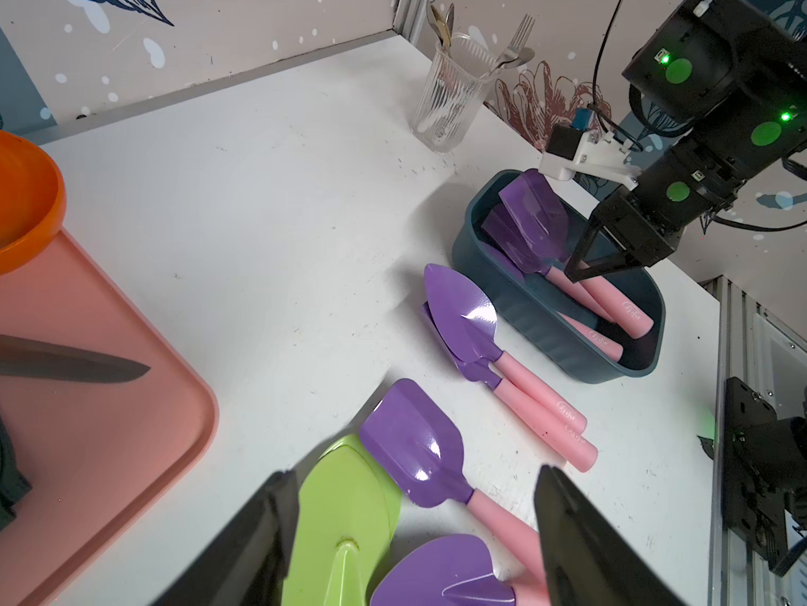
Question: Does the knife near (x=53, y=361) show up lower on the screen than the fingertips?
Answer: No

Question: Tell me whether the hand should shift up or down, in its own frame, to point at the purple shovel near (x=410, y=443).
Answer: Down

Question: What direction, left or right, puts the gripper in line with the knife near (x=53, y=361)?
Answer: Left

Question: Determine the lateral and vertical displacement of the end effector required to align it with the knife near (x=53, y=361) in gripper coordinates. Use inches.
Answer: 9.6 inches to the left, then 2.5 inches down

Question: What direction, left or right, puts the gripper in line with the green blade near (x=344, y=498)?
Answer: Left

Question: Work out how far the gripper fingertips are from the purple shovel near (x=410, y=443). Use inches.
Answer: Roughly 7.5 inches

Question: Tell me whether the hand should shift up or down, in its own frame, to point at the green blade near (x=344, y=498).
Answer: Down

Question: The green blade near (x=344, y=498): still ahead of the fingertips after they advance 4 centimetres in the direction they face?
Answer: Yes

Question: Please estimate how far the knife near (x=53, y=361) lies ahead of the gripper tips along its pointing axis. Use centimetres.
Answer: Roughly 12.7 centimetres

